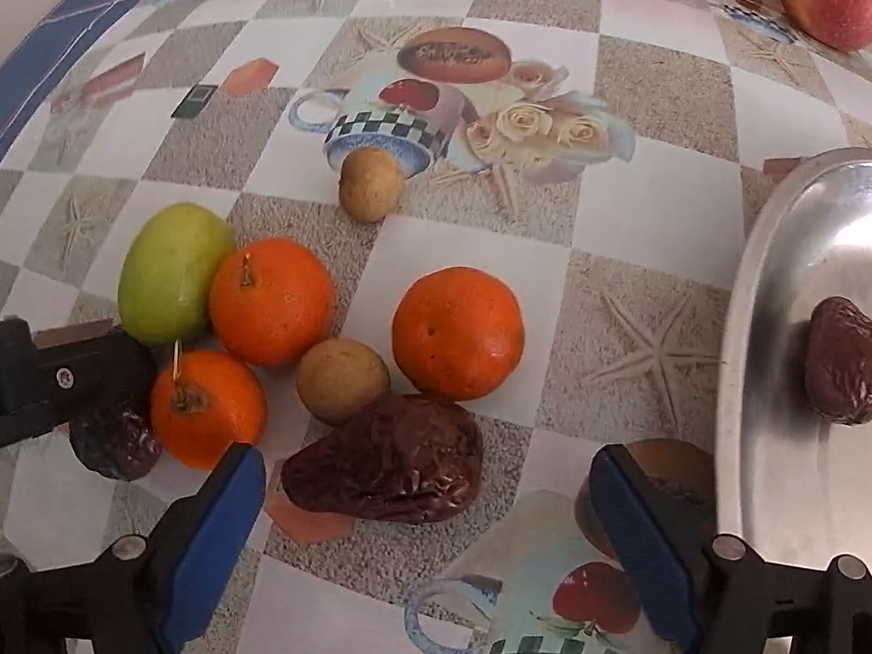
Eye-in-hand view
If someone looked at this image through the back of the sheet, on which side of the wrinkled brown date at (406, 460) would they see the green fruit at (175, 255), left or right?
Right.
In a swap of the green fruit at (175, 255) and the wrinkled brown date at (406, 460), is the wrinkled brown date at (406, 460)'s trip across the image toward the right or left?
Left.
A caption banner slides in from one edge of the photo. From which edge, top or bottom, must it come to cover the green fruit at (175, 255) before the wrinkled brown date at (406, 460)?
Top.
